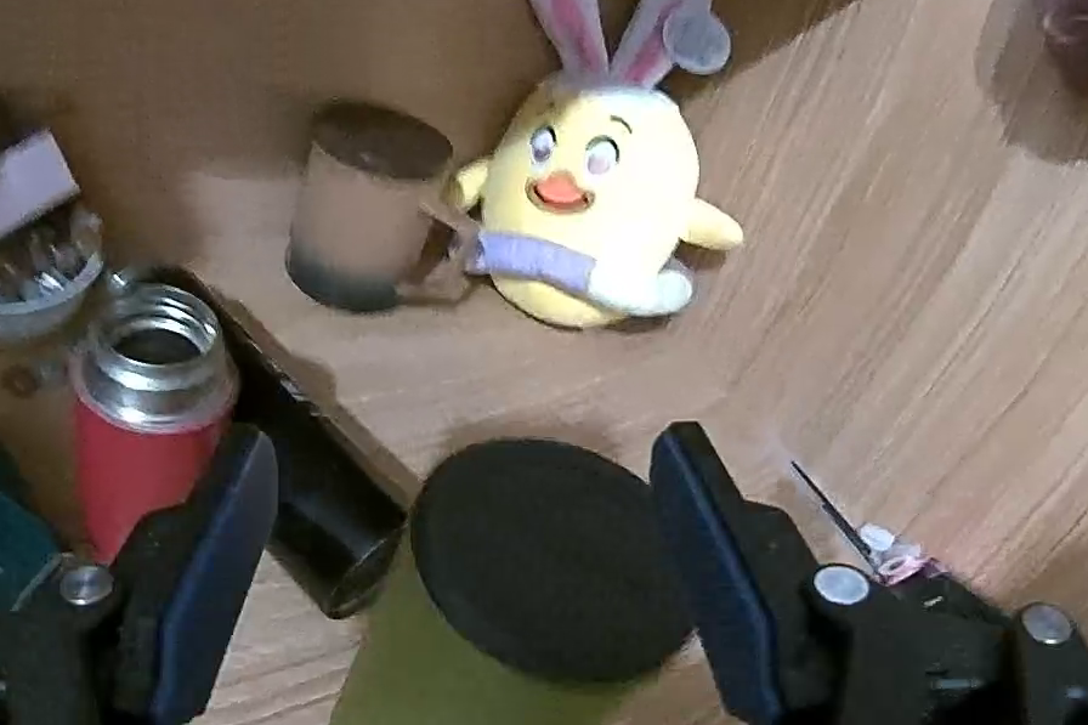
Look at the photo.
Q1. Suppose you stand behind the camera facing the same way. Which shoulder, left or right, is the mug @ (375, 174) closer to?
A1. Left.

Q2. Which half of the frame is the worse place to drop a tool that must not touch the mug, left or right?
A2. Left.

